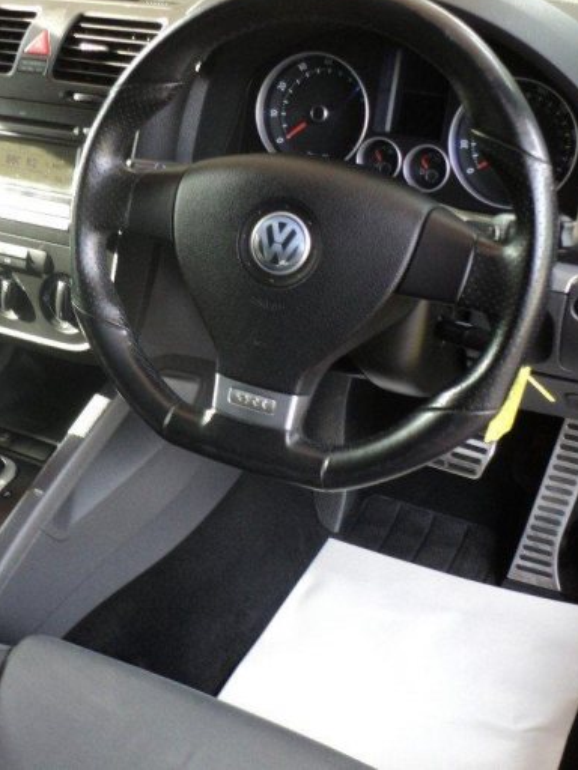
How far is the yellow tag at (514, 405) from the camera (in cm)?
99.9
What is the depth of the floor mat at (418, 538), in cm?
170.7
